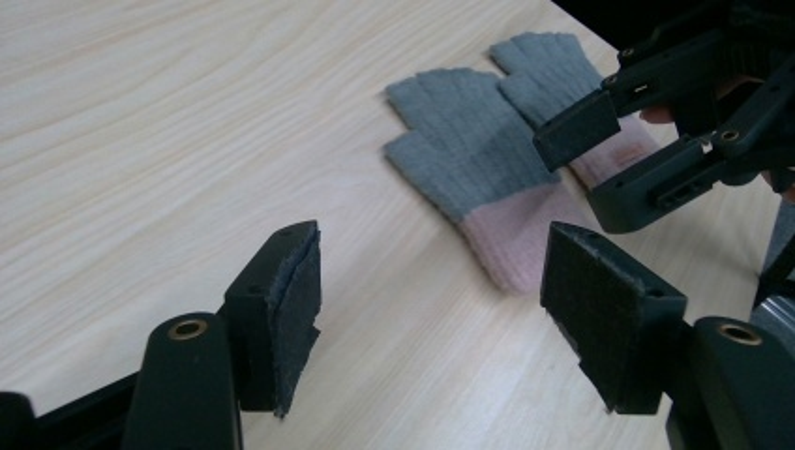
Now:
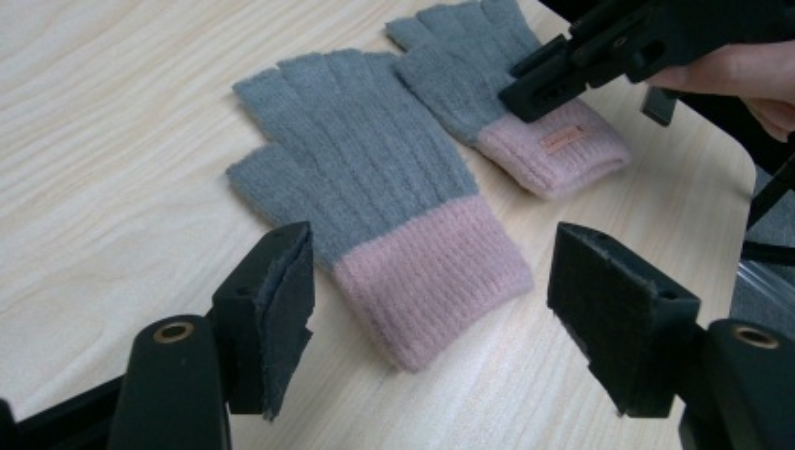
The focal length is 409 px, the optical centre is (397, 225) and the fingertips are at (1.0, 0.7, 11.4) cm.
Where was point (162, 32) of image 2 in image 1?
[327, 46]
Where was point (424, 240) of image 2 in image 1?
[525, 208]
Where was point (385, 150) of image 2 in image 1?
[493, 144]
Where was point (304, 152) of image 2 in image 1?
[437, 139]
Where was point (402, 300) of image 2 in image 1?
[514, 244]
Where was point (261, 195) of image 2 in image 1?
[409, 165]
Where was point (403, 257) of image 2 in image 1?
[511, 217]
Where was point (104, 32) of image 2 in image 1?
[288, 45]
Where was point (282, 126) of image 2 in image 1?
[420, 119]
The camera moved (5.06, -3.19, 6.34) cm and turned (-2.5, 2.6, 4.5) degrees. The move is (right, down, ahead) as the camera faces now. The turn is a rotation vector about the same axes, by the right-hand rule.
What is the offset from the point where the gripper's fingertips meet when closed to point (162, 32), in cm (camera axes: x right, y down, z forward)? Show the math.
Same point in image 1: (327, 46)
Lens distortion: small
With the camera's turn undone = (327, 46) rotated by (2.5, -2.6, -4.5) degrees = (291, 29)
Disparity in x = 291 - 162 = 129 px
Pixels from centre = 291 - 397 = -106 px
Depth = (focal length * move right - pixels from centre * move ahead) / disparity = (409 * 5.06 - (-106) * 6.34) / 129 = (2069.54 - (-672.04)) / 129 = 2741.58 / 129 = 21.3 cm
Right of the camera ~ -12.5 cm
Down from the camera ~ -10.1 cm
From the fingertips = (right, down, depth) - fingertips = (-12.5, -10.1, 21.3) - (1.0, 0.7, 11.4) = (-13.5, -10.8, 9.9) cm
Is that point where the fingertips would close? no
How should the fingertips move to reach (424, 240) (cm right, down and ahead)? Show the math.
Same point in image 1: (525, 208)
Lens distortion: small
With the camera's turn undone = (525, 208) rotated by (2.5, -2.6, -4.5) degrees = (503, 181)
Disparity in x = 503 - 424 = 79 px
Pixels from centre = 503 - 397 = 106 px
Depth = (focal length * move right - pixels from centre * move ahead) / disparity = (409 * 5.06 - 106 * 6.34) / 79 = (2069.54 - 672.04) / 79 = 1397.5 / 79 = 17.7 cm
Right of the camera = (x - centre x) * depth / focal length = (424 - 397) * 17.7 / 409 = 1.2 cm
Down from the camera = (y - centre y) * depth / focal length = (240 - 225) * 17.7 / 409 = 0.6 cm
From the fingertips = (right, down, depth) - fingertips = (1.2, 0.6, 17.7) - (1.0, 0.7, 11.4) = (0.2, -0.1, 6.3) cm
Is that point where the fingertips would close? no
